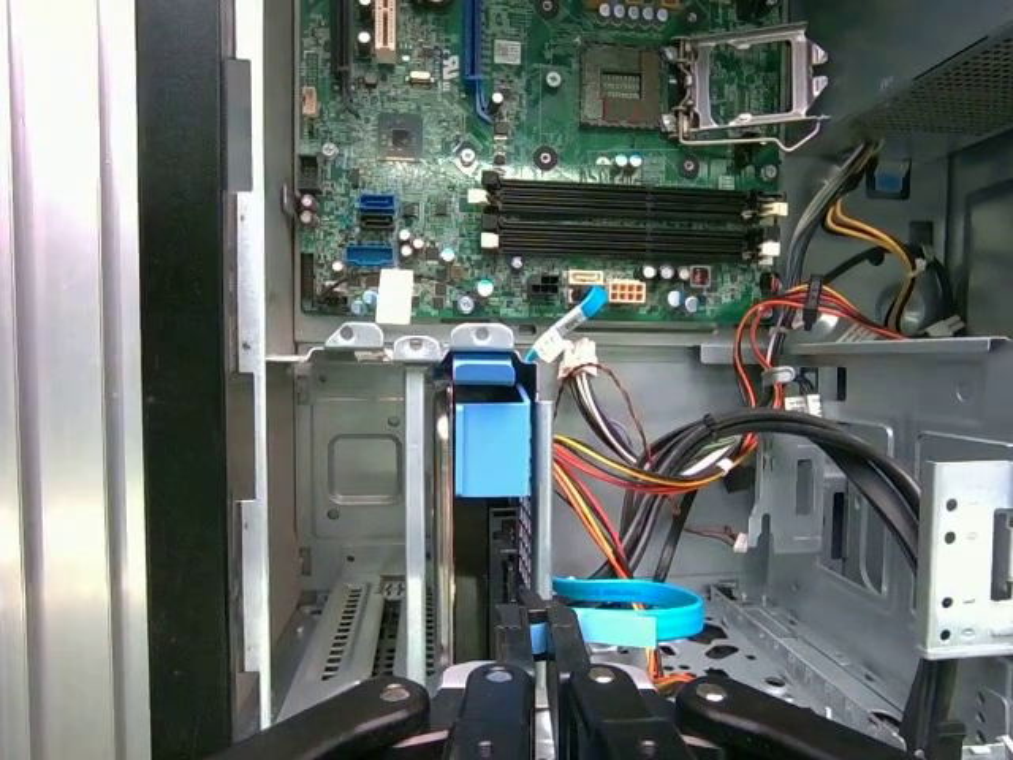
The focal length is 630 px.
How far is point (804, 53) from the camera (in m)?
0.300
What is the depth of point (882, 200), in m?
0.344
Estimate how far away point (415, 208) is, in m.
0.303
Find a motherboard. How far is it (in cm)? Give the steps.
Pixel: (486, 154)
Endpoints: (298, 163), (777, 163)
Apparent size = 777 - 298 = 479 px
Real size ≈ 24.1 cm
Distance = focal length · real size / apparent size = 630 · 24.1 / 479 = 31.7 cm
